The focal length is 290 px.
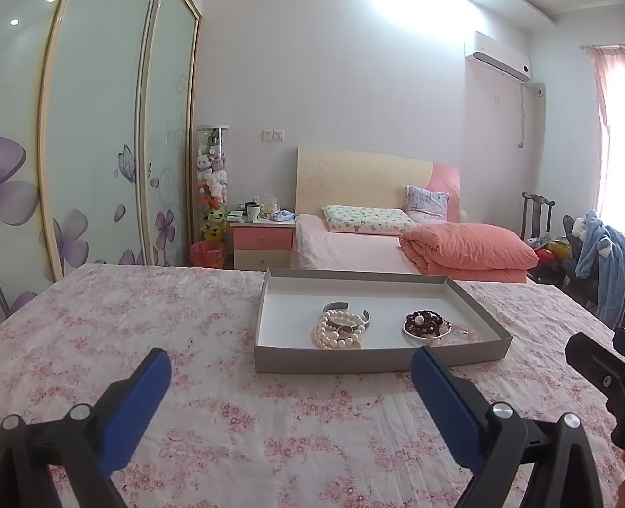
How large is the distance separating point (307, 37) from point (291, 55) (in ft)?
0.768

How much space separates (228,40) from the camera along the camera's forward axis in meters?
1.897

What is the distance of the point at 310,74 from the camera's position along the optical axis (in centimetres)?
208.2

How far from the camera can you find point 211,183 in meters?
2.083

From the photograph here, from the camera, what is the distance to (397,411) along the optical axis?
242mm

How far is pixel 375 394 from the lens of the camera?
0.871 feet

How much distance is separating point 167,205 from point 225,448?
6.324 ft

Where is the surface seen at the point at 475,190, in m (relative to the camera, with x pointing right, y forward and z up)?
(1.629, 2.532, 0.651)

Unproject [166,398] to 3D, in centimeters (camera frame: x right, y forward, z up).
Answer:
(-13.8, 22.6, -13.7)

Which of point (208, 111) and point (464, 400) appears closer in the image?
point (464, 400)

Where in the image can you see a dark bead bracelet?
(426, 322)

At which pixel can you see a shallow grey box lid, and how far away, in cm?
[368,360], 28.6 cm

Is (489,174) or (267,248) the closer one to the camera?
(267,248)

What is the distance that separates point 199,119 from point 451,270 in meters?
2.147

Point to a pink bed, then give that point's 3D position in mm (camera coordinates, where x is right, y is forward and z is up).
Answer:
[354, 250], at (242, 1682, 23)

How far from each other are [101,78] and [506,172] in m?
3.409

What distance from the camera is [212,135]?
6.607 feet

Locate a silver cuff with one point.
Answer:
(364,316)

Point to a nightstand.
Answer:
[262, 245]

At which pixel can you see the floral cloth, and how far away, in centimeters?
(245, 458), 18.3 centimeters

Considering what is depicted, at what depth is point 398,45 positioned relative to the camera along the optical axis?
203.8 cm

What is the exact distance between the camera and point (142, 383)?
0.073m
